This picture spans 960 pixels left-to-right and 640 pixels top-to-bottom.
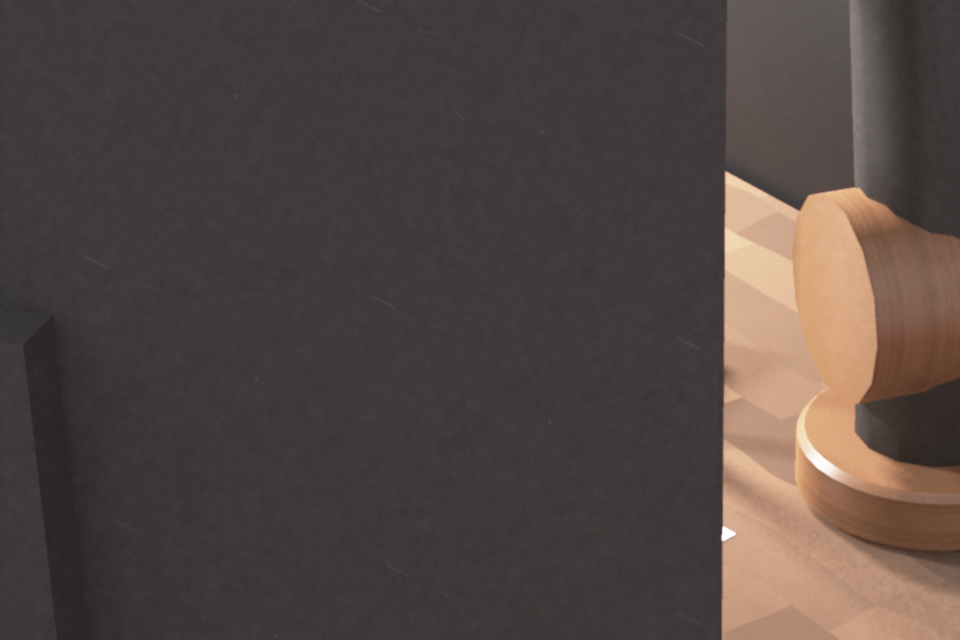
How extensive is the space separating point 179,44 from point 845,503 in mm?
553

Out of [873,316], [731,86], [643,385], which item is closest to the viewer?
[643,385]

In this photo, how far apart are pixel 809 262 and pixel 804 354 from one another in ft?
0.597

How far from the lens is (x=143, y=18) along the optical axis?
109.8 cm

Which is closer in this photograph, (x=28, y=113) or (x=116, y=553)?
(x=28, y=113)

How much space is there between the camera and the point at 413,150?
3.561ft

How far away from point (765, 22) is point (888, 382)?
42.7 cm

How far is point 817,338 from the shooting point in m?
1.538

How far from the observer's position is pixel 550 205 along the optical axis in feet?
3.532

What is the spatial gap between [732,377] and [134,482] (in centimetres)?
56.1

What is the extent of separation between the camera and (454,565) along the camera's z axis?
3.820ft

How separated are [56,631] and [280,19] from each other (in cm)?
28.5

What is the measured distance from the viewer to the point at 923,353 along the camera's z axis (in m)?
1.474

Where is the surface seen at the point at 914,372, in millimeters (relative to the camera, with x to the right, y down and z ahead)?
(212, 26, 1481)

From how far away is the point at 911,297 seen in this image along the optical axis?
146.1 cm

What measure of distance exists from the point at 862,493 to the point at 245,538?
1.409 feet

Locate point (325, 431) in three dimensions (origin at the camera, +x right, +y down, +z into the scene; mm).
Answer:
(-59, 43, 1156)

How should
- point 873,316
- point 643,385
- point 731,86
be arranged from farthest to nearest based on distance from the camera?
1. point 731,86
2. point 873,316
3. point 643,385

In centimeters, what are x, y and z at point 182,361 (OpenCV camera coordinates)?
(-11.4, 1.6, 116.3)

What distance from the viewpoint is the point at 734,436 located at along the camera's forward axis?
162.8 centimetres

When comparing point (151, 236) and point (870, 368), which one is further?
point (870, 368)

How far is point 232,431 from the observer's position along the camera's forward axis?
3.841ft
